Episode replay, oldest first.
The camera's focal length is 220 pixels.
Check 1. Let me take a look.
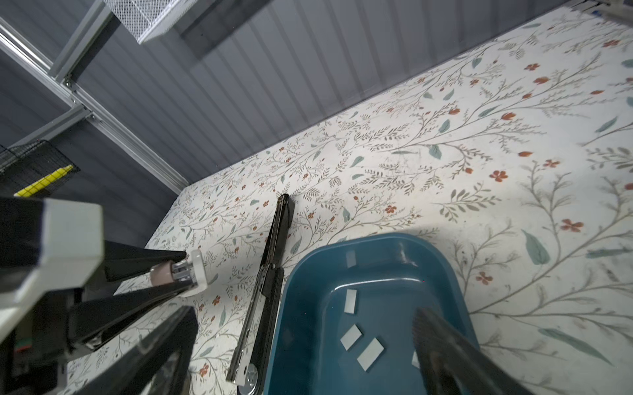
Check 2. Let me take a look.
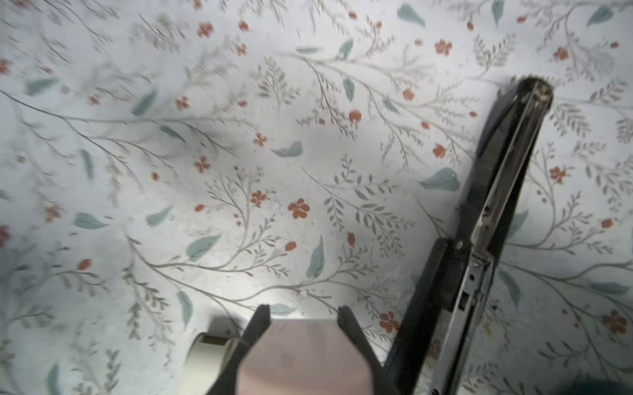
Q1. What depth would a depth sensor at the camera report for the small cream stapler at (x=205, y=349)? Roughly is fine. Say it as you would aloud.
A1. Six inches

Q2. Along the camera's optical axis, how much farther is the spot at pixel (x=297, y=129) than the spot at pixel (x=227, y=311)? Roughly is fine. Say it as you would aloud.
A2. One inch

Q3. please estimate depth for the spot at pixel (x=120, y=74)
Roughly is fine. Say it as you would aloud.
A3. Nine inches

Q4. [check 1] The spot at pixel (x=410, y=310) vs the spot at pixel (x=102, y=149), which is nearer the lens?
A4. The spot at pixel (x=410, y=310)

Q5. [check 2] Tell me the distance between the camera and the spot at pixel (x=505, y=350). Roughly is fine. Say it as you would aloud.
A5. Six inches

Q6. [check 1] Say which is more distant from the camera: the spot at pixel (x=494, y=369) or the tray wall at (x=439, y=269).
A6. The tray wall at (x=439, y=269)

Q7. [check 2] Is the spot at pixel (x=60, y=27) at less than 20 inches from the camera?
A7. Yes

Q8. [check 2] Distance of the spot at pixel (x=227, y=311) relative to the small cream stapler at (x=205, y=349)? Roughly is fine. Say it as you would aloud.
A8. One inch

